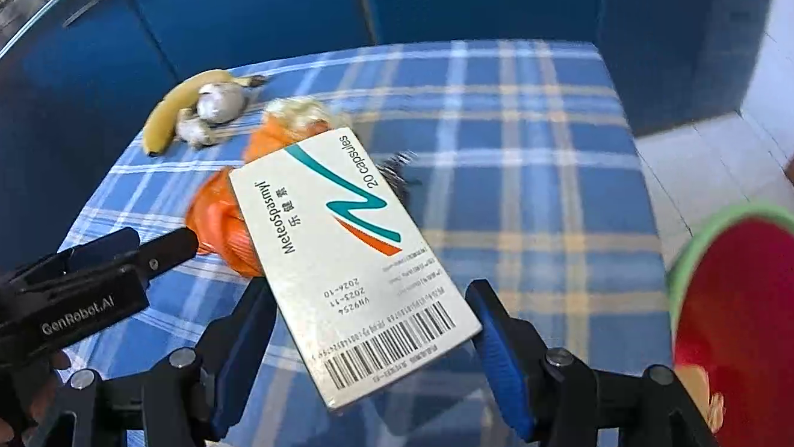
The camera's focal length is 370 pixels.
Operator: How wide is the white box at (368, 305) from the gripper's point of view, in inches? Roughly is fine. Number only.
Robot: 2
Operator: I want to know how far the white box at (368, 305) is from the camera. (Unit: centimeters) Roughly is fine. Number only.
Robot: 10
